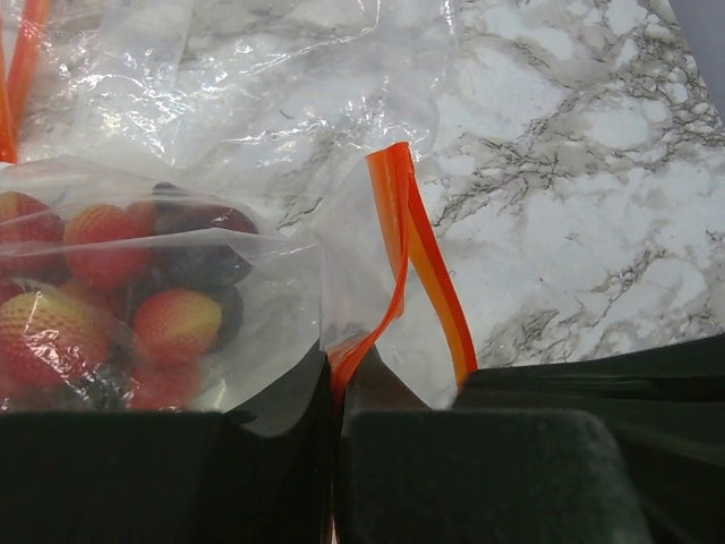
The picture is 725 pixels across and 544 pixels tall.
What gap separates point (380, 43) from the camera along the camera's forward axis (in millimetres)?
347

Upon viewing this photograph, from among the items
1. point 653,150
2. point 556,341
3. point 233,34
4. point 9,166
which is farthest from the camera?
point 653,150

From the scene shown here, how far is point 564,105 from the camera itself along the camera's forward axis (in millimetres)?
398

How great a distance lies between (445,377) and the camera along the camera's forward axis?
326mm

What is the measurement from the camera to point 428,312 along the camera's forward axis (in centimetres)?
32.8

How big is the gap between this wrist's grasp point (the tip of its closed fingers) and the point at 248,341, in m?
0.154

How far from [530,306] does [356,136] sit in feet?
0.630

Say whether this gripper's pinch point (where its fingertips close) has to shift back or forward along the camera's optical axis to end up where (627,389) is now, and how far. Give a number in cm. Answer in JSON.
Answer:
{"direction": "back", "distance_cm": 2.9}

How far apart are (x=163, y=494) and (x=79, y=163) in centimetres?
30.0

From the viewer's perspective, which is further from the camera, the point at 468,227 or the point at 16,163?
the point at 468,227

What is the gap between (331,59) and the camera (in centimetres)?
33.1

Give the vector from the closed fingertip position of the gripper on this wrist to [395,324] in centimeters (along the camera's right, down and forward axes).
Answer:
(2.8, 1.5, 16.9)

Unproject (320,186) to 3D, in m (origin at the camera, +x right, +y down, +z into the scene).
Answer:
(-0.033, -0.065, 0.315)

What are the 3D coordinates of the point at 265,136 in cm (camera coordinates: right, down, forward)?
(-7.0, -9.8, 30.8)

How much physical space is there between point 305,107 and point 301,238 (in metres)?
0.098

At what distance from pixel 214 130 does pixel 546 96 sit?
0.939 feet

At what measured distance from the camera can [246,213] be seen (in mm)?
293

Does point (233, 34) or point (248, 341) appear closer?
point (248, 341)

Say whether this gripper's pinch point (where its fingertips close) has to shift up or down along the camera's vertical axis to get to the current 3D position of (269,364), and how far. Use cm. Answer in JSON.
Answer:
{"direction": "down", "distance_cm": 3.8}

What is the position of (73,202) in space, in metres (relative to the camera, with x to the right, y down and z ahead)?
(-0.173, -0.045, 0.259)

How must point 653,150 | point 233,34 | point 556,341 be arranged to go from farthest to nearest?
point 653,150, point 556,341, point 233,34

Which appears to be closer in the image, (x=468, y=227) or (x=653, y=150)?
(x=468, y=227)

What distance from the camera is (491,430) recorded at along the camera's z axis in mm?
32

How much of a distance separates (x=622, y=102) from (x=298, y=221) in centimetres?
34.0

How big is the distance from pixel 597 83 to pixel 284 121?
303 millimetres

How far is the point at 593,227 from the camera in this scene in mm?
390

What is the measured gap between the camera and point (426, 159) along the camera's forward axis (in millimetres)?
346
